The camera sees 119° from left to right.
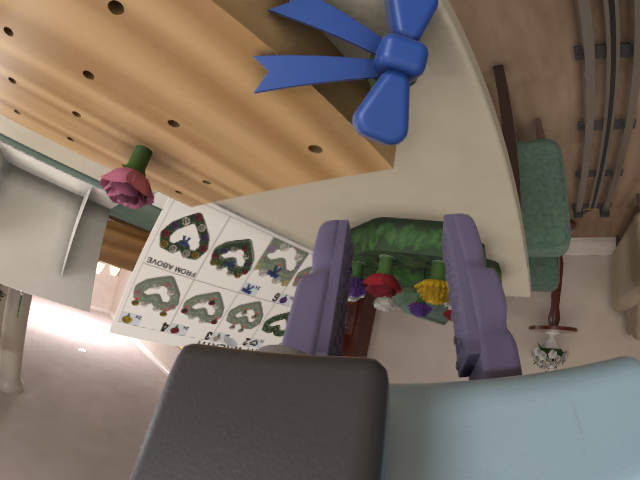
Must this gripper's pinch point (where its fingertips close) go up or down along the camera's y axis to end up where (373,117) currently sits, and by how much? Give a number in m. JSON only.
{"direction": "up", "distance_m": 0.045}

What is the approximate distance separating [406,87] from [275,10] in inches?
2.70

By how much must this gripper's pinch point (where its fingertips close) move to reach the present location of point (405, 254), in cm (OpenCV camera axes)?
(9.2, 2.0, 25.0)

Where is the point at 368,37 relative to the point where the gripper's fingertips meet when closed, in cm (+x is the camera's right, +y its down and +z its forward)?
(0.8, -8.6, -0.5)

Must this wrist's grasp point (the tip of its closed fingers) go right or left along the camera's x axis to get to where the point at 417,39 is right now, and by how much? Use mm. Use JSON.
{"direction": "right", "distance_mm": 27}

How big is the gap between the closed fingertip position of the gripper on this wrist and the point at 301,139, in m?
0.092

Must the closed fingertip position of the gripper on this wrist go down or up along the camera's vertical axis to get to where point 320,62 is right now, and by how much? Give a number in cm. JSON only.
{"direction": "up", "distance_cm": 7.4}

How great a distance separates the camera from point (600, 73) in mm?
663

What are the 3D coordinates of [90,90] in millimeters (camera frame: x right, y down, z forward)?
(-158, -103, 153)

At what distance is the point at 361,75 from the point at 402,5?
3.6 centimetres

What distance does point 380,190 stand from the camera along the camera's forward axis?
1.042ft

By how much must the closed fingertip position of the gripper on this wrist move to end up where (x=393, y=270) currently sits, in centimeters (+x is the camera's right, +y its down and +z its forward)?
(13.2, 6.2, 47.9)

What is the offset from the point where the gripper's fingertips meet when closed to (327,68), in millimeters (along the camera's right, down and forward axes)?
(-10, -71, 0)

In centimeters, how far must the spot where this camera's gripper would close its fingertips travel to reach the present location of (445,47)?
11.4

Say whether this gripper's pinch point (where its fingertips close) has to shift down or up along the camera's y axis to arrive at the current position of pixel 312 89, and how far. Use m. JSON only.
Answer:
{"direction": "up", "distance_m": 0.071}

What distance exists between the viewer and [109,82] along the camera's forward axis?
14.5 cm

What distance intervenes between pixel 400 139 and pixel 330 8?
0.224 ft

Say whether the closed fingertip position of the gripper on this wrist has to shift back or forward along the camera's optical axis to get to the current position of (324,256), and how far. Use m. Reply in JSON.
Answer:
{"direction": "back", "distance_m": 0.017}

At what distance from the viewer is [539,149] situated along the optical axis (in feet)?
3.084

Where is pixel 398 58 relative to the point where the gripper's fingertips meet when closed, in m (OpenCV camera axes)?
(0.017, -0.067, -0.017)
